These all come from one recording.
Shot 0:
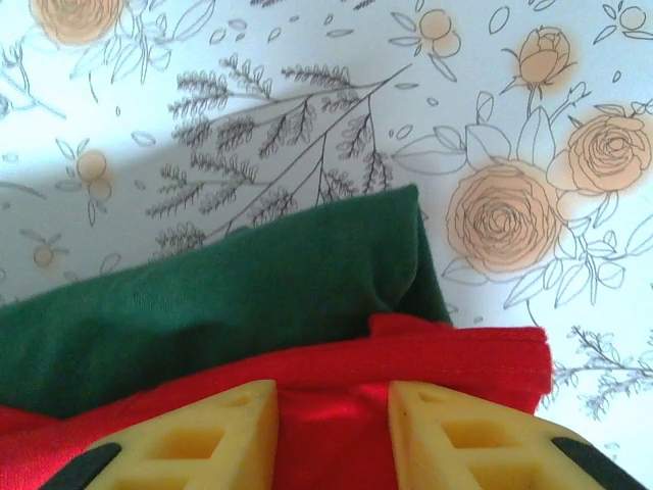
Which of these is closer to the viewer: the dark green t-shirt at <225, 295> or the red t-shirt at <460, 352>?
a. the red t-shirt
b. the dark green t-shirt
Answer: a
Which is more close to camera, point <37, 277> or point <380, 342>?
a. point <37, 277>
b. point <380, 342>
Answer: b
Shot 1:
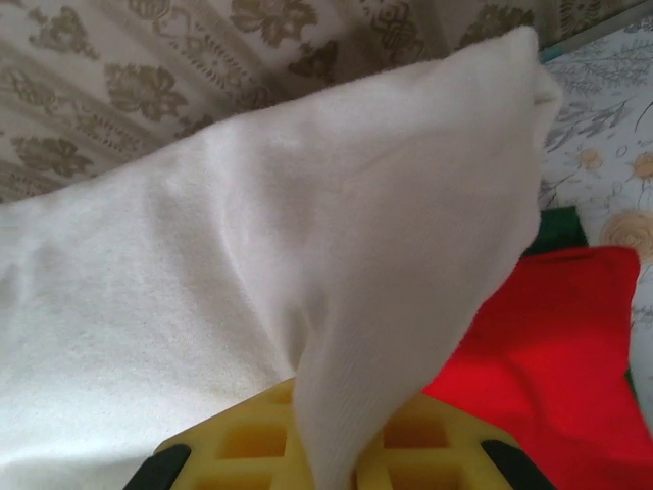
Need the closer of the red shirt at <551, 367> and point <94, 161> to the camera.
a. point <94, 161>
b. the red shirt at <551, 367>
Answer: b
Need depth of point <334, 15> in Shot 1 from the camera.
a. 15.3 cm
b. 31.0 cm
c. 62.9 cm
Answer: b
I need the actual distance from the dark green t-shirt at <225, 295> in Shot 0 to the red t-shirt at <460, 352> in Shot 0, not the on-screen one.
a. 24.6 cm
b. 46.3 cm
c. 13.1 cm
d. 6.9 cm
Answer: d
